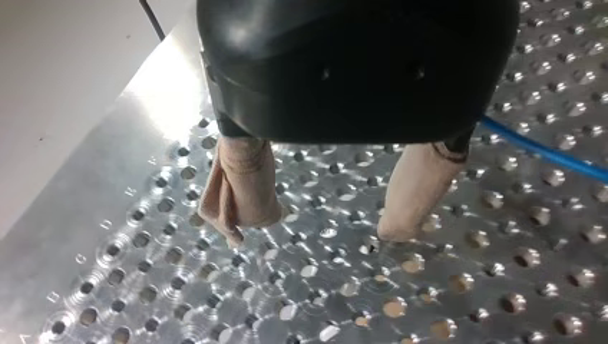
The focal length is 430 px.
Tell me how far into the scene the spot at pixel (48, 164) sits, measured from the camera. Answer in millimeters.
About 1191 mm.
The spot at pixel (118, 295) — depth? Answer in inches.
About 7.8 in.
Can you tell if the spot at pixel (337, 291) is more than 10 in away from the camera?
Nope.
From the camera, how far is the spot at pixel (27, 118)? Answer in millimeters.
About 1291 mm.
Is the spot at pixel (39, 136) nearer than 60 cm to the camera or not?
Nope.
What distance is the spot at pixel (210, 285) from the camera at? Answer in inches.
About 7.7 in.
